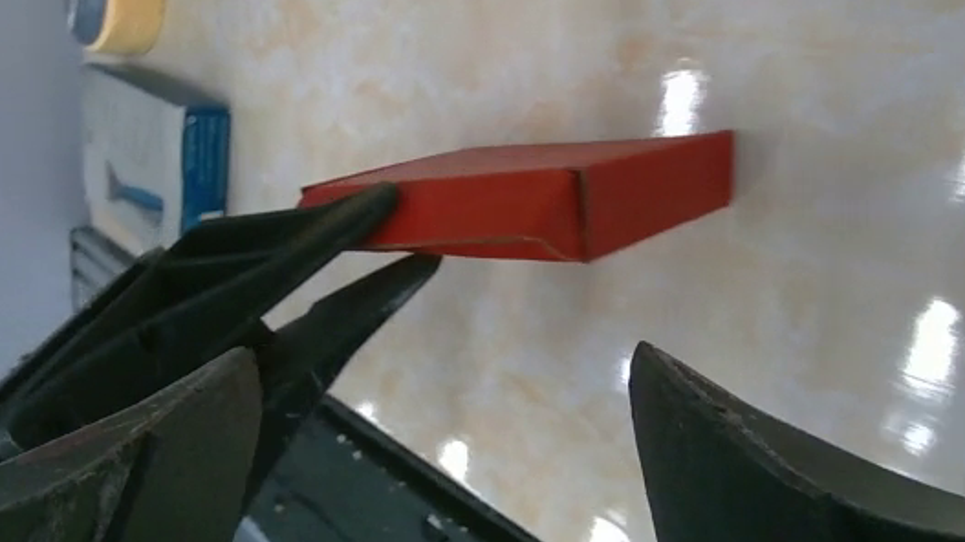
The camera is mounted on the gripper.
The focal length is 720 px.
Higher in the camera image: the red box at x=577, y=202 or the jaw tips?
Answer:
the red box at x=577, y=202
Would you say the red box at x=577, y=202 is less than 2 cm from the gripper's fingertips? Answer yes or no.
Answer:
no
